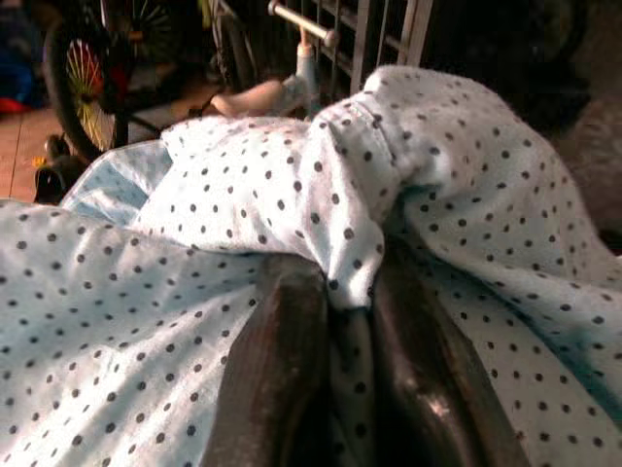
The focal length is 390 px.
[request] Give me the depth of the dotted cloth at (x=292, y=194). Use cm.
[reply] 7.9cm.
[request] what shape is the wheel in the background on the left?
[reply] round, like a ring
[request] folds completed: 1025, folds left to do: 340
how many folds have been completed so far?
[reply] 1025 folds have been completed.
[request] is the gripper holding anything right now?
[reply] yes, it's pinching a fold of light fabric with dark dots between its fingers.
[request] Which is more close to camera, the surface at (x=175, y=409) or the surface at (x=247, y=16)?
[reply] The surface at (x=175, y=409).
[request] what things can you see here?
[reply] there's a white fabric with dark spots, dark gripper fingers, a spoked wheel, some metal bars and a tiled floor.
